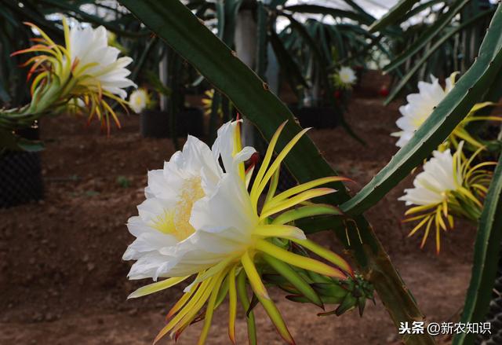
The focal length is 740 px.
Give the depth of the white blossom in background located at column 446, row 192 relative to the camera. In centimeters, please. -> 136.3 cm
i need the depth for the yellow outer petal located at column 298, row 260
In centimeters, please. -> 90.5 cm
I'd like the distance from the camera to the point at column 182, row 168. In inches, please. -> 38.4 in
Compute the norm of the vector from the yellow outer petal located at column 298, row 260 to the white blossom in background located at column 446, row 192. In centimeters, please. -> 55.4 cm
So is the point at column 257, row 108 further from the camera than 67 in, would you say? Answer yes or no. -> no
